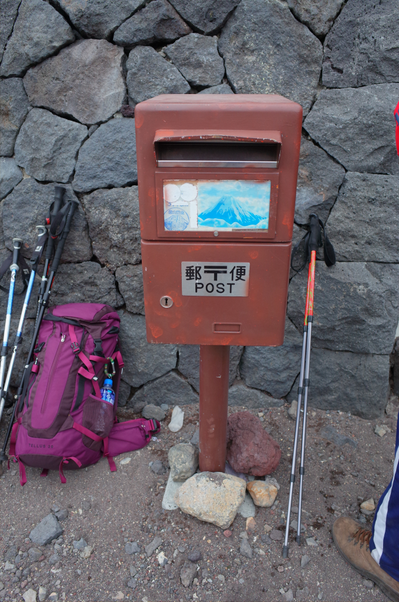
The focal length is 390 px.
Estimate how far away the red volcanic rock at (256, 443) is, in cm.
210.7
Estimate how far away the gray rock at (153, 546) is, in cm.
184.1
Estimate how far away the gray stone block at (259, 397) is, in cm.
270.9
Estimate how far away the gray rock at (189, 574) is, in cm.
170.7
